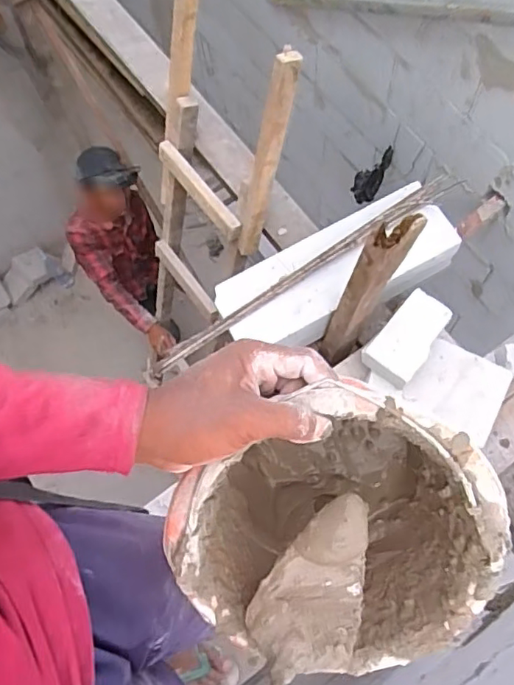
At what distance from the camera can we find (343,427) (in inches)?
22.02

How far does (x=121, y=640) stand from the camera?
1.689ft

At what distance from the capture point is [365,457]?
1.861 feet

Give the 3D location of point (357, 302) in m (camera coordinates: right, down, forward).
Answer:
(0.210, -0.082, 1.188)

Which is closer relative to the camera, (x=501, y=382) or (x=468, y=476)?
(x=468, y=476)

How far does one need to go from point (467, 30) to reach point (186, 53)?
0.696m

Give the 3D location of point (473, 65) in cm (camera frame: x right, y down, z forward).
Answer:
(54.7, -69.8, 145.6)

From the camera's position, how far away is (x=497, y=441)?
1.311 meters

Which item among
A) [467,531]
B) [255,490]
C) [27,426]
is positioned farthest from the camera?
[255,490]

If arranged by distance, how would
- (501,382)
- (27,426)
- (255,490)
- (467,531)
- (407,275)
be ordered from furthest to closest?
(407,275) > (501,382) > (255,490) > (467,531) > (27,426)

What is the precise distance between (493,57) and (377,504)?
49.29 inches

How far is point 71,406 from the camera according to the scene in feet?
1.175

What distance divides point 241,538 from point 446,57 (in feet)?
4.770

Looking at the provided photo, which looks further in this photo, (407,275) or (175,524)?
(407,275)

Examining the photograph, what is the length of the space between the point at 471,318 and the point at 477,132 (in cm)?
75.9

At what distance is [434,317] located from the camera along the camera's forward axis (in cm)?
125.2

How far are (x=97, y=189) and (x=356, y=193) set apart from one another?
0.998 meters

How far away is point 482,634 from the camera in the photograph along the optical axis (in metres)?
1.043

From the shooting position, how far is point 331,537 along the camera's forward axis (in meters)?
0.424

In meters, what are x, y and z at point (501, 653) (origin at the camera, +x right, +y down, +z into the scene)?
(0.399, 0.509, 0.890)

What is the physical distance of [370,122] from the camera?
6.544 feet

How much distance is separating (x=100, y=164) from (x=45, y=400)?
204.3 centimetres

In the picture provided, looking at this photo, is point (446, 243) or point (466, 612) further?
point (446, 243)
